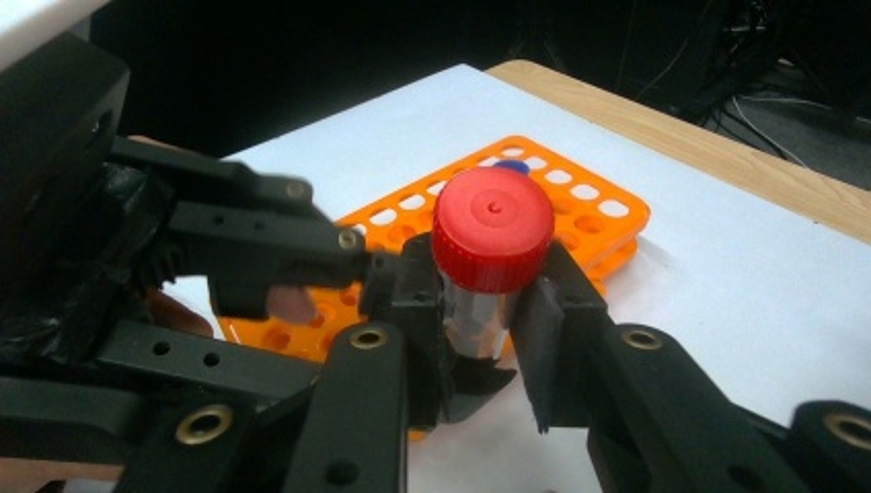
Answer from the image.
The red cap is approximately 0.017 m in width.
The camera is separated from the red cap by 0.066 m.
